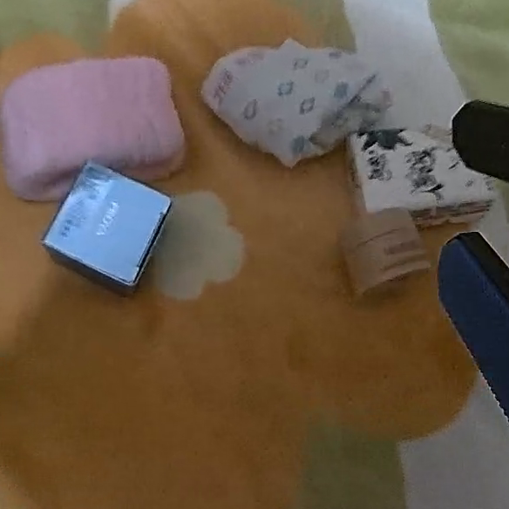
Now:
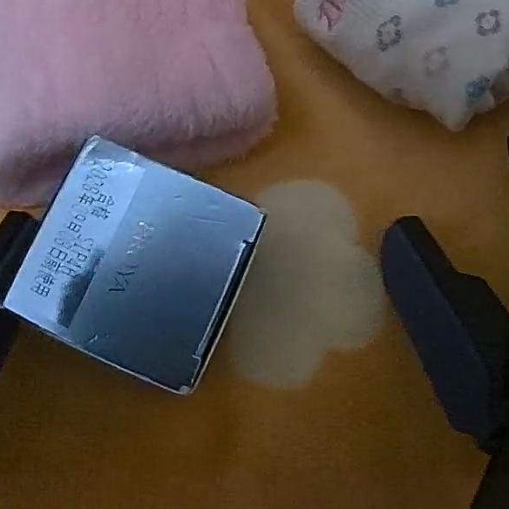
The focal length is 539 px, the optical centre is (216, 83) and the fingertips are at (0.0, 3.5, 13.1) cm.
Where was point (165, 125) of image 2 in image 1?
[124, 158]
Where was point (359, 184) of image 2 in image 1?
[231, 193]
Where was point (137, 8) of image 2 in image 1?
[110, 92]
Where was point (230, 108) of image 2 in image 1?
[159, 150]
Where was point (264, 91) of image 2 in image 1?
[178, 142]
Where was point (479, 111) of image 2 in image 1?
[307, 156]
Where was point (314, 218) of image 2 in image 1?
[204, 210]
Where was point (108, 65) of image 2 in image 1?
[94, 125]
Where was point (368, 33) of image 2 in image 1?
[240, 109]
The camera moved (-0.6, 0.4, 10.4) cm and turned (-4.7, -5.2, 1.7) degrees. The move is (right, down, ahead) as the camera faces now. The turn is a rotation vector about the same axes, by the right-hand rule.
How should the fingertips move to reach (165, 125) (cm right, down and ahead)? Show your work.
Match in image 1: (124, 158)
Lens distortion: too large to triangulate
Depth ≈ 11.2 cm
Right of the camera = (x − centre x) × depth ÷ focal length = (165 − 216) × 11.2 ÷ 539 = -1.1 cm
Down from the camera = (y − centre y) × depth ÷ focal length = (125 − 83) × 11.2 ÷ 539 = 0.9 cm
Offset = (right, down, depth) − fingertips = (-1.1, 0.9, 11.2) − (0.0, 3.5, 13.1) = (-1.1, -2.6, -1.9) cm
Would the fingertips close on that exact spot? no
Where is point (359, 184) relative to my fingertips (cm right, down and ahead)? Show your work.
Match in image 1: (231, 193)
Lens distortion: small
Without the rotation = (231, 193) rotated by (4.7, 5.2, -1.7) degrees = (282, 147)
Shift in x = 282 − 359 = -77 px
Pixels from centre = 282 − 216 = 66 px
Depth = (focal length × move right − pixels from centre × move ahead) ÷ shift = (539 × (-0.6) − 66 × 10.4) ÷ (-77) = (-323.4 − 686.4) ÷ (-77) = -1009.8 ÷ (-77) = 13.1 cm
Right of the camera ≈ 3.6 cm
Down from the camera ≈ 2.6 cm
Offset = (right, down, depth) − fingertips = (3.6, 2.6, 13.1) − (0.0, 3.5, 13.1) = (3.6, -0.9, 0.0) cm
Would the fingertips close on that exact spot? maybe
